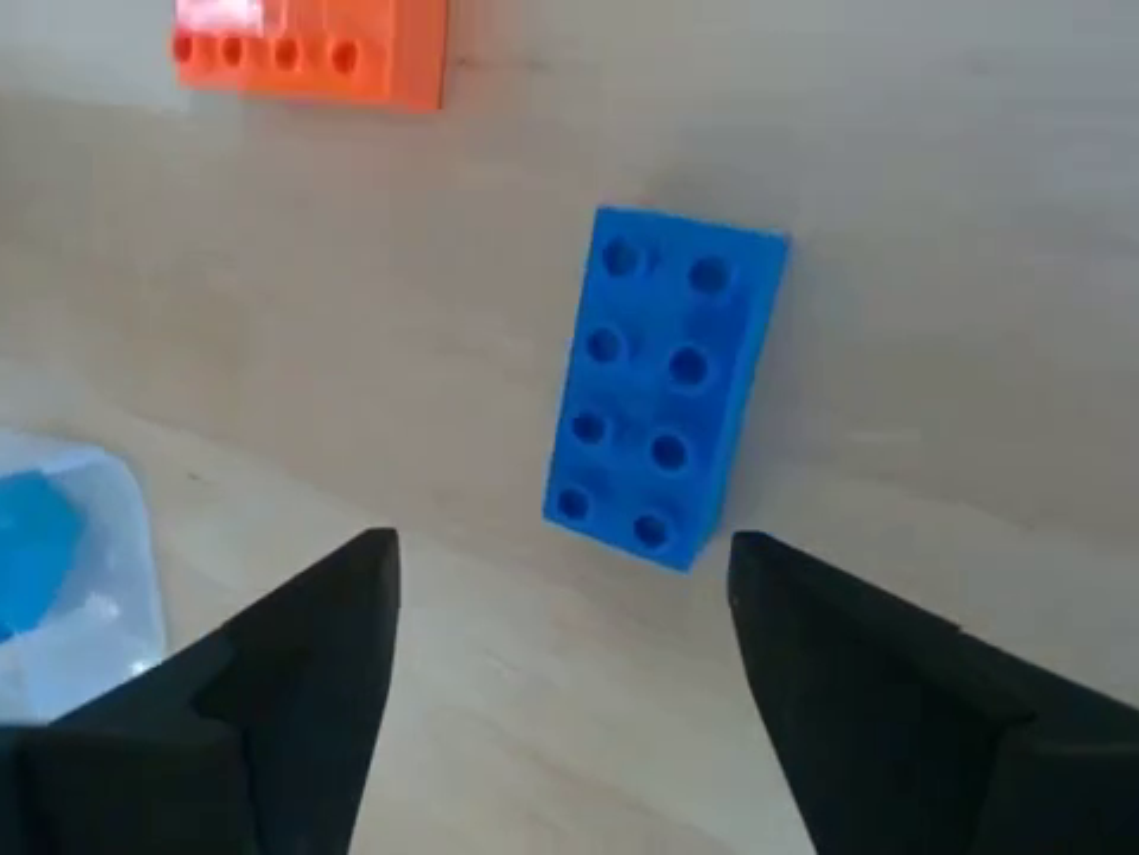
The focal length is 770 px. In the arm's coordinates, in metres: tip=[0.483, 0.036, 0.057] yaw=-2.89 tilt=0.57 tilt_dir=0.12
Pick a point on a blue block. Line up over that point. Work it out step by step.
Blue block: pixel (667, 385)
Spot straight below the gripper: (676, 468)
Error right in the image ~ -0.003 m
Error up in the image ~ 0.015 m
Image right, in the arm's axes = (cos(yaw), sin(yaw)) = (cos(-2.89), sin(-2.89)) = (-0.969, -0.249)
Image up, in the arm's axes = (-sin(yaw), cos(yaw)) = (0.249, -0.969)
Move = error right * image right + error up * image up = -0.003 * (-0.969, -0.249) + 0.015 * (0.249, -0.969) = (0.007, -0.014) m
Goal = tip + move = (0.483, 0.036) + (0.007, -0.014) = (0.490, 0.022) m
Distance to move = sqrt(0.007**2 + (-0.014)**2) = 0.016 m
Lined up to begin with (within 0.02 m)? 0.016 < 0.02, so yes
